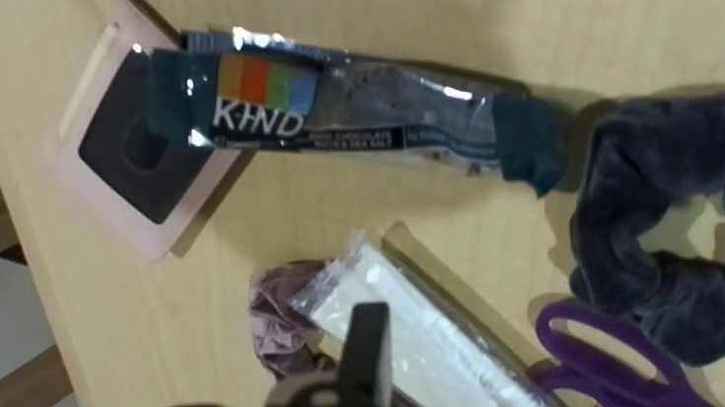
[request] i need the depth for the surface at (233, 385)
[1] 0.22 m
[2] 1.57 m
[3] 0.82 m
[4] 0.42 m
[reply] [4]
[request] Distance of the surface at (510, 306) from the lens?
[1] 0.83 m
[2] 0.50 m
[3] 0.18 m
[4] 0.30 m
[reply] [4]
[request] Can you tell how far the surface at (374, 308) is from the camera?
[1] 0.15 m
[2] 0.03 m
[3] 0.09 m
[4] 0.06 m
[reply] [1]
[request] What's farther from the viewpoint: the surface at (674, 360) or the surface at (320, 254)?
[1] the surface at (320, 254)
[2] the surface at (674, 360)
[reply] [1]
[request] The surface at (500, 359) vs the surface at (140, 226), which is nearer the lens?
[1] the surface at (500, 359)
[2] the surface at (140, 226)
[reply] [1]
[request] What is the direct line distance between the surface at (233, 385) and the surface at (320, 254)?
[1] 0.03 m
[2] 0.13 m
[3] 0.06 m
[reply] [2]
[request] Quick check: how far is the surface at (140, 226) from the surface at (374, 308)?
[1] 0.14 m
[2] 0.25 m
[reply] [2]
